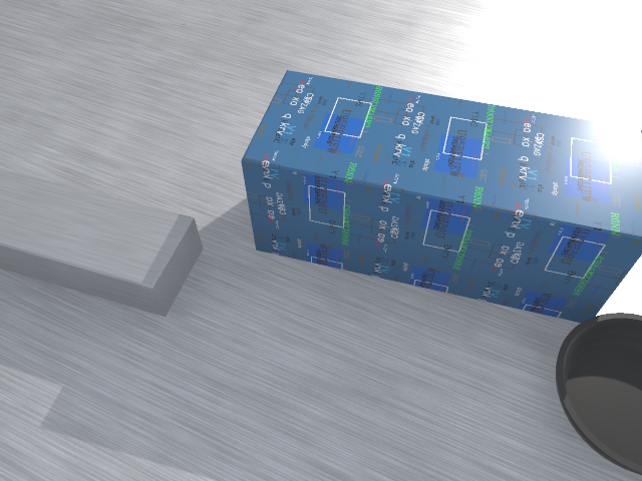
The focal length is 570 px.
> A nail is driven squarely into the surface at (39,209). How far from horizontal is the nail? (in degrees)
Around 90°.
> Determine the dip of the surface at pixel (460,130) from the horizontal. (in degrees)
Around 0°.
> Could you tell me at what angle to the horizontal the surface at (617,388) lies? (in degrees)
Around 0°.
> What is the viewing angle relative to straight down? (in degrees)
Around 37°.
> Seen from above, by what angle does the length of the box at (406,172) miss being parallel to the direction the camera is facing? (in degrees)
Around 74°.
